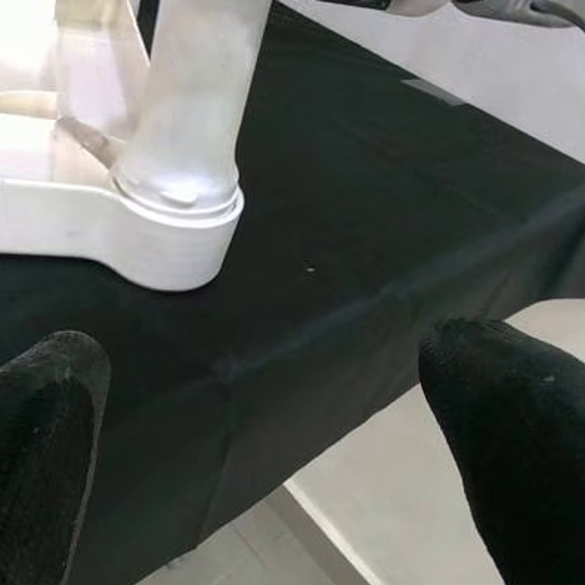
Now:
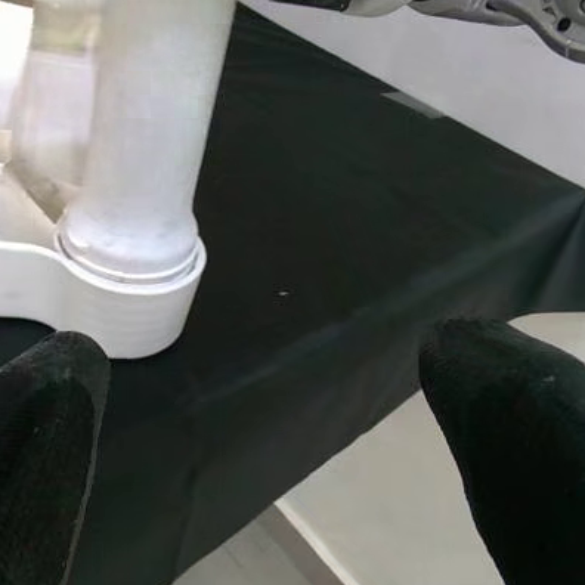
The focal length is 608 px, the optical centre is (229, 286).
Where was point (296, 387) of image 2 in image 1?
[324, 359]
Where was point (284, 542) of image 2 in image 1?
[297, 529]
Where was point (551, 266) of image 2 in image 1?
[573, 253]
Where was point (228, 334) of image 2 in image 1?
[259, 304]
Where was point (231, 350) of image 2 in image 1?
[262, 320]
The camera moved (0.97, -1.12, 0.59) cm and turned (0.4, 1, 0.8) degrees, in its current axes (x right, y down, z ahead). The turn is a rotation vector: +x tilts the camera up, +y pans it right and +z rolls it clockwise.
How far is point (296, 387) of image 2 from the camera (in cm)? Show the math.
Same point in image 1: (324, 359)
Lens distortion: small
With the camera's turn undone = (324, 359) rotated by (-0.4, -1, -0.8) degrees = (314, 362)
Disparity in y = 362 − 387 = -25 px
Pixels from centre = 362 − 286 = 76 px
Depth = (focal length × move down − pixels from centre × move ahead) / disparity = (608 × (-1.12) − 76 × 0.59) / (-25) = (-680.96 − 44.84) / (-25) = -725.8 / (-25) = 29.0 cm
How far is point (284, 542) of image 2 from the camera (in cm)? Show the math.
Same point in image 1: (297, 529)
Lens distortion: small
With the camera's turn undone = (297, 529) rotated by (-0.4, -1, -0.8) degrees = (290, 533)
Disparity in y = 533 − 542 = -9 px, too small to triangulate
Depth by eye ≈ 92.3 cm
